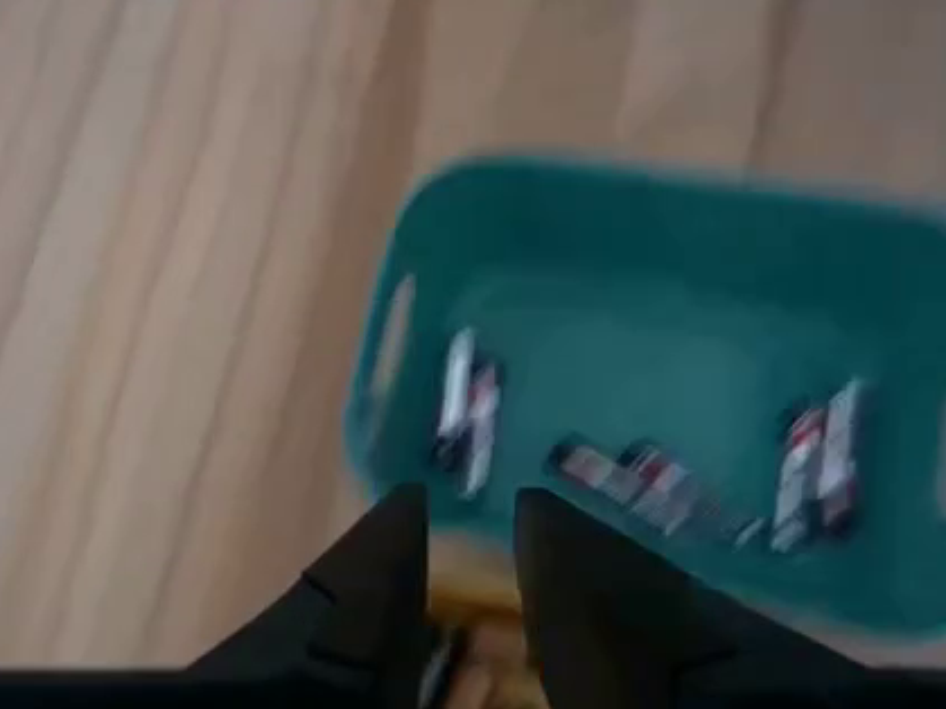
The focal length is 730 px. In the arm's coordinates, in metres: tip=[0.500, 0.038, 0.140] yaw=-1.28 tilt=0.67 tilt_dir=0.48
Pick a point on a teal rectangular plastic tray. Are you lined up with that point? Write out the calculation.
Teal rectangular plastic tray: at (701, 405)
Where the gripper would land if lowered vertically: (491, 561)
Error right in the image ≈ 0.066 m
Error up in the image ≈ 0.049 m
Image right, in the arm's axes = (cos(yaw), sin(yaw)) = (cos(-1.28), sin(-1.28)) = (0.287, -0.958)
Image up, in the arm's axes = (-sin(yaw), cos(yaw)) = (0.958, 0.287)
Move = error right * image right + error up * image up = 0.066 * (0.287, -0.958) + 0.049 * (0.958, 0.287) = (0.066, -0.049) m
Target = tip + move = (0.500, 0.038) + (0.066, -0.049) = (0.566, -0.011) m
Length of the move = sqrt(0.066^2 + (-0.049)^2) = 0.082 m
Lined up (within 0.02 m)? 0.082 >= 0.02, so no
